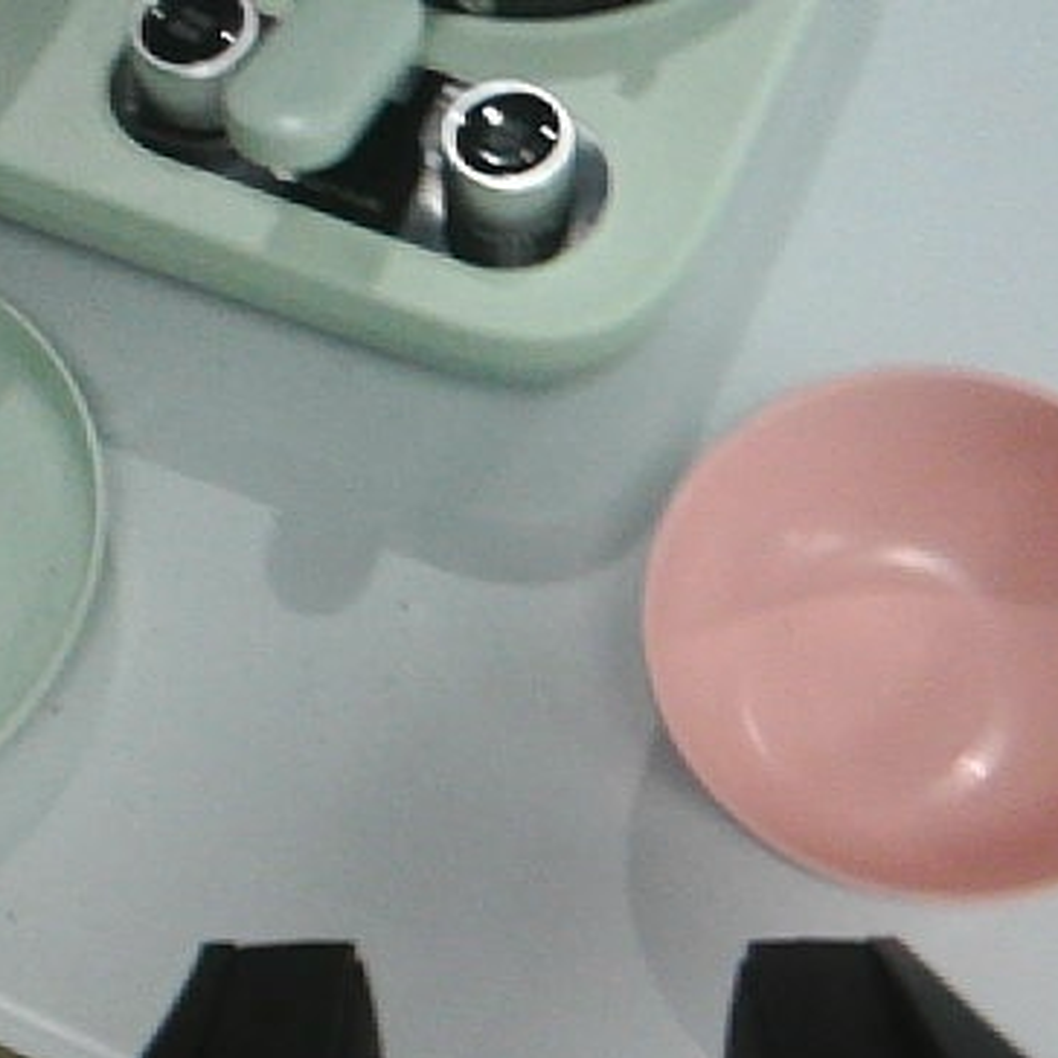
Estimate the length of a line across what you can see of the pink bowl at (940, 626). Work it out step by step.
Actual size: about 12.5 cm
Edges: (938, 370), (938, 893)
Apparent size = 893 - 370 = 523 px
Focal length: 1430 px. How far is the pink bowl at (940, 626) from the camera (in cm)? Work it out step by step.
Depth = focal length * actual size / apparent size = 1430 * 12.5 / 523 = 34.2 cm
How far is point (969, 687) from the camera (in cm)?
37.0
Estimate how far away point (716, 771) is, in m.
0.33
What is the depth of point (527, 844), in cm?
37.0
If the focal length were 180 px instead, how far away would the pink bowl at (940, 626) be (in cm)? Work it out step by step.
Depth = focal length * actual size / apparent size = 180 * 12.5 / 523 = 4.3 cm
